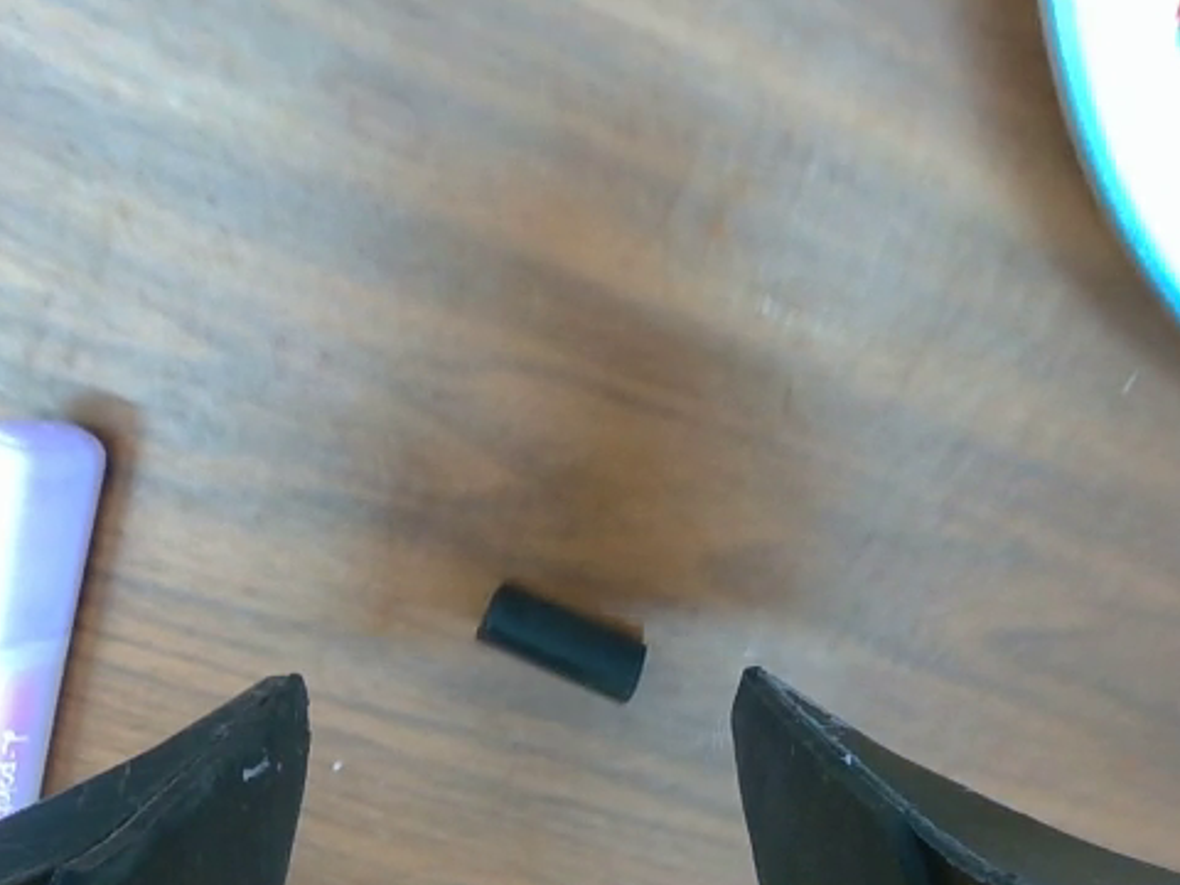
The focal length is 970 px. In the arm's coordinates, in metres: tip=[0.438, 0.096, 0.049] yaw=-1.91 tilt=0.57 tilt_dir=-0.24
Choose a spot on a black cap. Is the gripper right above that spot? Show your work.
Black cap: pixel (561, 642)
Where the gripper would land: (529, 617)
Offset right in the image ≈ 0.006 m
Offset up in the image ≈ -0.004 m
Image right, in the arm's axes = (cos(yaw), sin(yaw)) = (cos(-1.91), sin(-1.91)) = (-0.333, -0.943)
Image up, in the arm's axes = (-sin(yaw), cos(yaw)) = (0.943, -0.333)
Move = offset right * image right + offset up * image up = 0.006 * (-0.333, -0.943) + (-0.004) * (0.943, -0.333) = (-0.006, -0.004) m
Target = tip + move = (0.438, 0.096) + (-0.006, -0.004) = (0.432, 0.092) m
Distance to move = sqrt((-0.006)^2 + (-0.004)^2) = 0.007 m
Lined up (within 0.02 m)? 0.007 < 0.02, so yes
